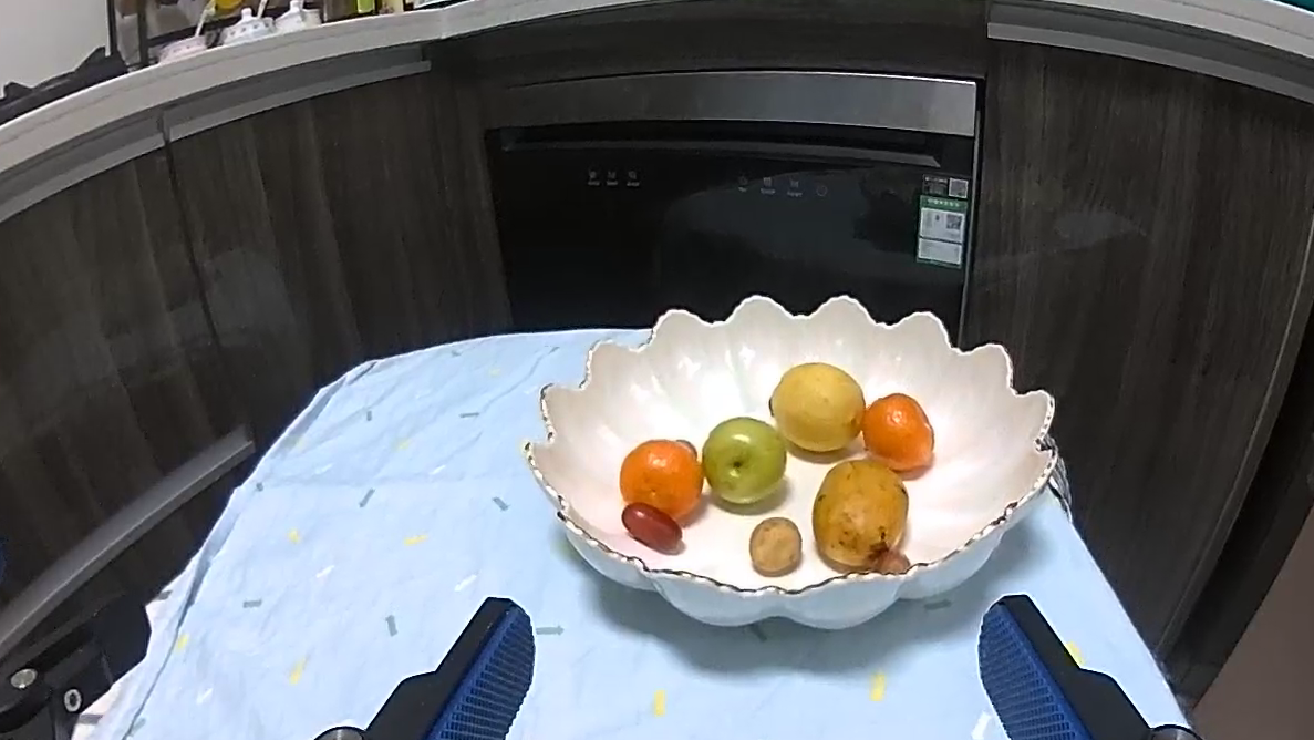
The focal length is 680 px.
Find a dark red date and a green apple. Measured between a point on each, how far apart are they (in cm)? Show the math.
Dark red date: at (649, 526), depth ≈ 34.5 cm
Green apple: at (742, 461), depth ≈ 36.6 cm
Difference in the image plane ≈ 5.7 cm
Depth difference = 36.6 − 34.5 = 2.1 cm
Total distance = √(difference in the image plane² + depth difference²) = √(5.7² + 2.1²) = 6.1 cm
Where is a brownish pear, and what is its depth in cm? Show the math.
Location: (858, 512)
Opposite edges: (813, 515), (907, 515)
Apparent size = 907 − 813 = 94 px
Physical size ≈ 4.7 cm
Depth = focal length × physical size ÷ apparent size = 680 × 4.7 ÷ 94 = 34.0 cm
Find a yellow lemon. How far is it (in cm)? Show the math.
Location: (816, 407)
Opposite edges: (769, 409), (864, 409)
Apparent size = 864 − 769 = 95 px
Physical size ≈ 5.7 cm
Depth = focal length × physical size ÷ apparent size = 680 × 5.7 ÷ 95 = 40.8 cm
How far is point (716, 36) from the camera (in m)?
0.58
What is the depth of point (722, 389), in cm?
46.8
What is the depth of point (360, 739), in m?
0.07
